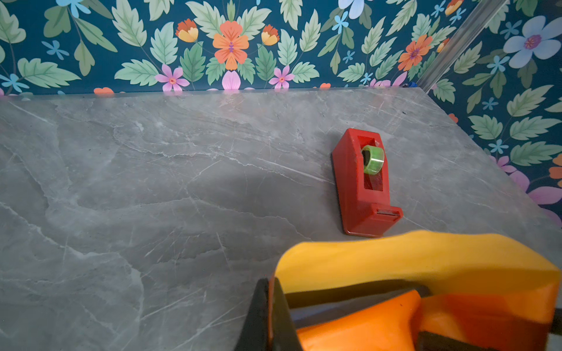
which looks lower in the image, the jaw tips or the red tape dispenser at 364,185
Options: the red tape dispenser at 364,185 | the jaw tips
the jaw tips
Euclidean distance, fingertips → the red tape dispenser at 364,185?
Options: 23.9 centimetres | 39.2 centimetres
23.9 centimetres
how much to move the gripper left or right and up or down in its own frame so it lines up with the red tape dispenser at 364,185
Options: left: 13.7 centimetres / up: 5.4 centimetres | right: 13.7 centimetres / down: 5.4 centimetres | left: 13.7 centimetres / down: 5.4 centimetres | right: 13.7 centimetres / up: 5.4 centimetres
right: 13.7 centimetres / down: 5.4 centimetres
